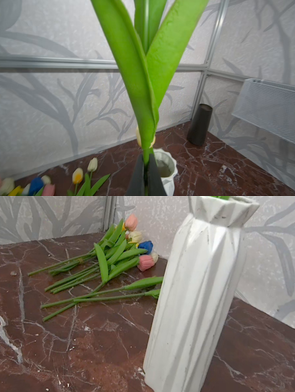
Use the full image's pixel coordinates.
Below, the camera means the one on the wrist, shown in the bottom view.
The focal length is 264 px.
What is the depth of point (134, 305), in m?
0.52
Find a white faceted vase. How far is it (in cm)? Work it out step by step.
Position in the image: (193, 304)
Endpoints: (160, 287), (230, 305)
Size in the image = √((230 - 160)² + (305 - 287)²) = 72 px
Real size ≈ 7.8 cm
Depth = focal length × real size / size in the image = 264 × 7.8 / 72 = 28.6 cm
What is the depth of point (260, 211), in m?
0.59
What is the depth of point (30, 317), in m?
0.44
